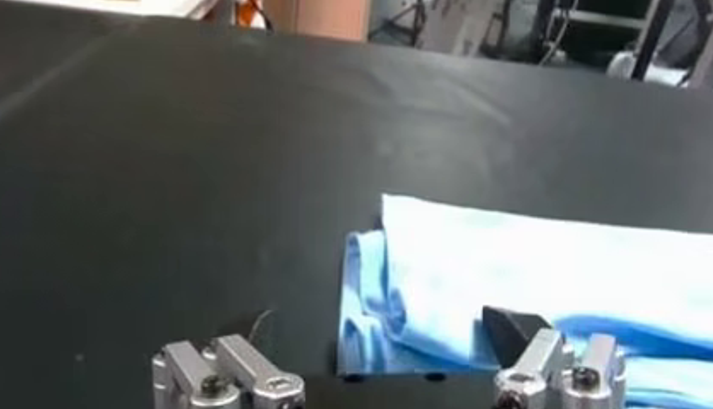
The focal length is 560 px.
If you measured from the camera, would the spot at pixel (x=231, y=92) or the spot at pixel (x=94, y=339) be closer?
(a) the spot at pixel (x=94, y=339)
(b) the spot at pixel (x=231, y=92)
(a) the spot at pixel (x=94, y=339)
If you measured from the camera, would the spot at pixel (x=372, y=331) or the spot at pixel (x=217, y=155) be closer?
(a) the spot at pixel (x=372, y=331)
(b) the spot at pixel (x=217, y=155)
(a) the spot at pixel (x=372, y=331)
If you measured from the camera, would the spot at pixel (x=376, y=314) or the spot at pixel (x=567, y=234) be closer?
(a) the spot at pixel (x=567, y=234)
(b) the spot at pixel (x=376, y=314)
(b) the spot at pixel (x=376, y=314)
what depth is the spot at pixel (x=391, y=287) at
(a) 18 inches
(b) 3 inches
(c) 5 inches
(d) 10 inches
(d) 10 inches
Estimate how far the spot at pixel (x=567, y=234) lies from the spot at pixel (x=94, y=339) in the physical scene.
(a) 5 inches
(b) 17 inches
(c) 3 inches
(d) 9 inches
(d) 9 inches
